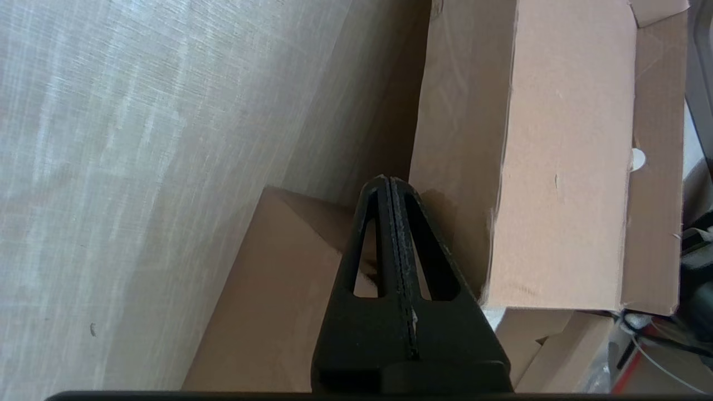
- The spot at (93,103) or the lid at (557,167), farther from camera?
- Of the spot at (93,103) and the lid at (557,167), the one sitting further away is the lid at (557,167).
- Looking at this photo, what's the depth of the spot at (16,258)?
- The spot at (16,258) sits 164 mm from the camera.
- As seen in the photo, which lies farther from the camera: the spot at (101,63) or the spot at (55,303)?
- Between the spot at (101,63) and the spot at (55,303), the greater distance from the camera belongs to the spot at (55,303).
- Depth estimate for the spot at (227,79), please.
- The camera is separated from the spot at (227,79) by 186 mm.
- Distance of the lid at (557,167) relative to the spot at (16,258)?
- A straight line from the spot at (16,258) to the lid at (557,167) would be 275 mm long.
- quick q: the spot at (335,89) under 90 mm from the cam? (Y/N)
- N.
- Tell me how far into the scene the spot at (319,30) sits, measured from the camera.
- Relative to the camera, the spot at (319,30) sits at a depth of 204 mm.
